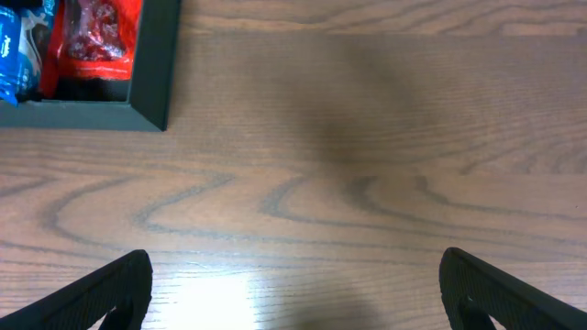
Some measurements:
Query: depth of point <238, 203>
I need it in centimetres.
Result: around 32.3 cm
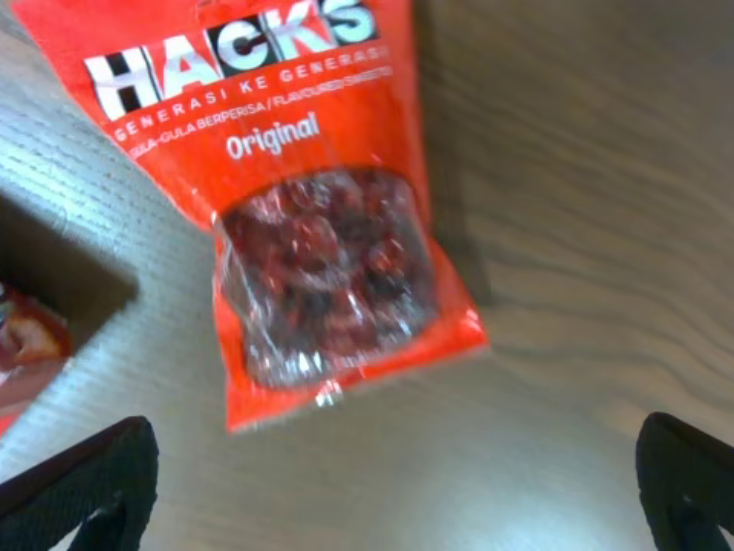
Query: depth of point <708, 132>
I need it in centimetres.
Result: around 21.8 cm
